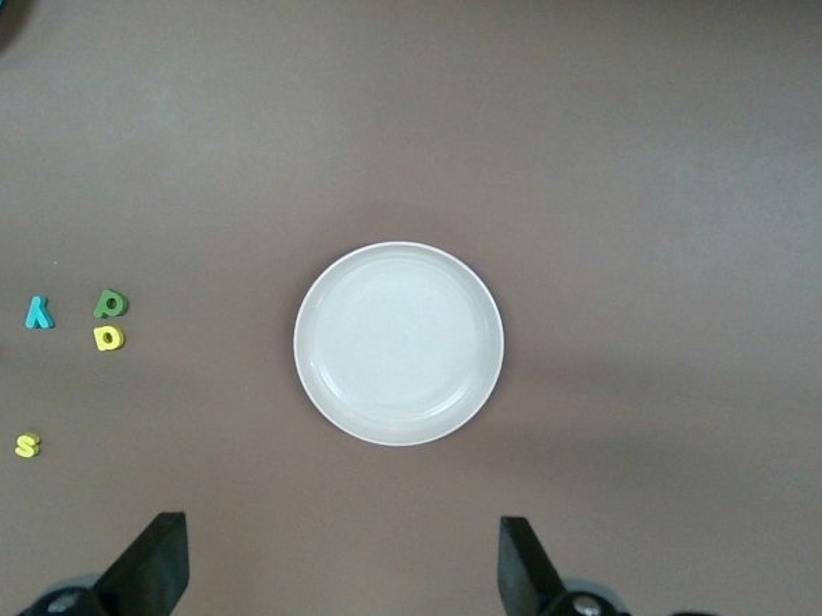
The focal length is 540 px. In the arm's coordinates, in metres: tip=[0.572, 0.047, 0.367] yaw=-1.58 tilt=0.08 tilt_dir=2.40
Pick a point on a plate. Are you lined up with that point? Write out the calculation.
Plate: pixel (399, 325)
Spot straight below the gripper: (388, 328)
Offset right in the image ≈ 0.011 m
Offset up in the image ≈ 0.003 m
Image right, in the arm's axes = (cos(yaw), sin(yaw)) = (cos(-1.58), sin(-1.58)) = (-0.009, -1.000)
Image up, in the arm's axes = (-sin(yaw), cos(yaw)) = (1.000, -0.009)
Move = offset right * image right + offset up * image up = 0.011 * (-0.009, -1.000) + 0.003 * (1.000, -0.009) = (0.003, -0.011) m
New position = tip + move = (0.572, 0.047) + (0.003, -0.011) = (0.575, 0.036) m
Distance to move = sqrt(0.003^2 + (-0.011)^2) = 0.011 m
Lined up (within 0.02 m)? 0.011 < 0.02, so yes
